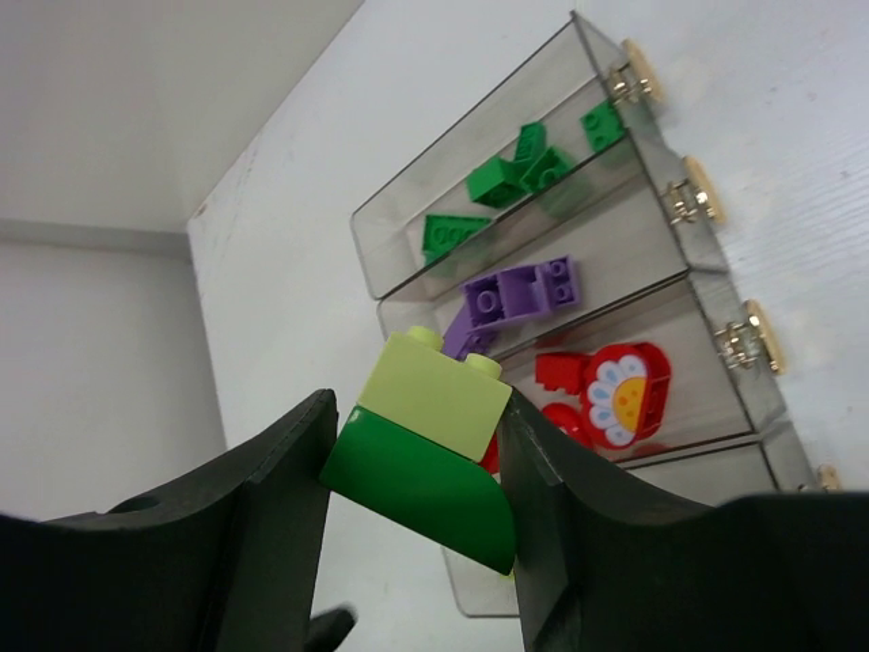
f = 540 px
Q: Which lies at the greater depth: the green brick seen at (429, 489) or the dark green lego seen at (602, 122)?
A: Looks like the dark green lego.
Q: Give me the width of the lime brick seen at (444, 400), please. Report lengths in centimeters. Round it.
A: 2 cm, roughly.
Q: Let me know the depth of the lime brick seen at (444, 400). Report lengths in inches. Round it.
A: That's 5 in.
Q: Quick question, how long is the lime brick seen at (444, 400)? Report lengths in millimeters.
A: 31 mm end to end.
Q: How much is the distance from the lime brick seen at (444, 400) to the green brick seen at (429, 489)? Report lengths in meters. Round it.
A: About 0.02 m, straight-line.
